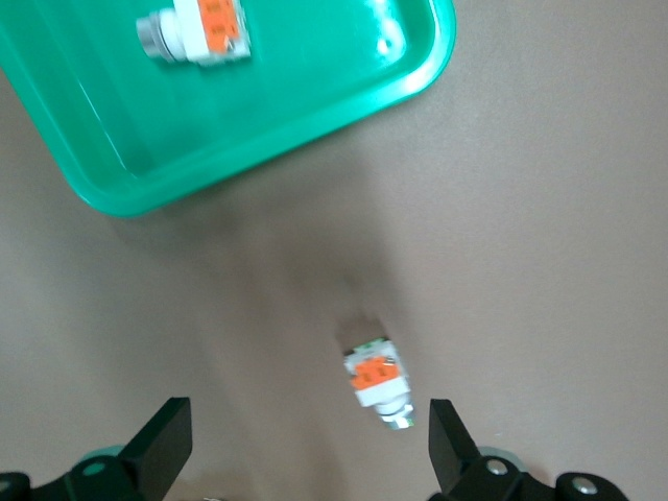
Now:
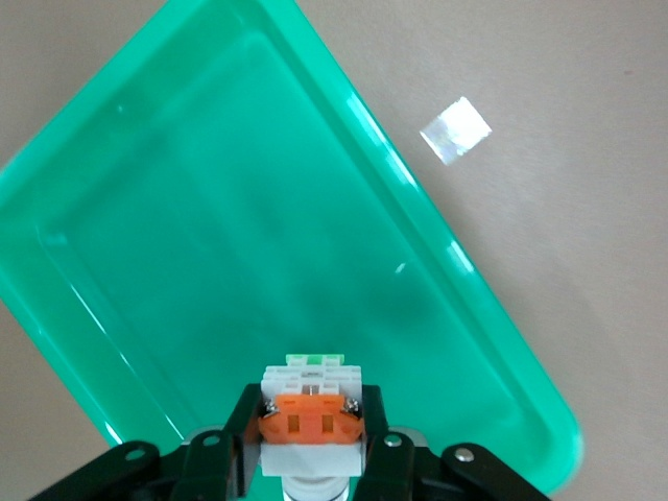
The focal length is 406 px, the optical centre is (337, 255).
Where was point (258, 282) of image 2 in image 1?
out of view
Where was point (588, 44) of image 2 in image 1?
out of view
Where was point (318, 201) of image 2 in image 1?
out of view
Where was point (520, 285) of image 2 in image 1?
out of view
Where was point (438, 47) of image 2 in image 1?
out of view
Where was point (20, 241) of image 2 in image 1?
out of view
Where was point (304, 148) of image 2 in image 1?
out of view
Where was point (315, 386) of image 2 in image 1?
moved
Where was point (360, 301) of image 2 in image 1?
out of view
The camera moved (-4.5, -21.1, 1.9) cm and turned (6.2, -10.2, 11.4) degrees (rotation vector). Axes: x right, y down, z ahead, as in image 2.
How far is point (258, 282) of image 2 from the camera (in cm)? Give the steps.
In image 1: out of view, so can't triangulate
Depth: about 25.7 cm
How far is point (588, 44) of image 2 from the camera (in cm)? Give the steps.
In image 1: out of view, so can't triangulate
Depth: about 19.6 cm
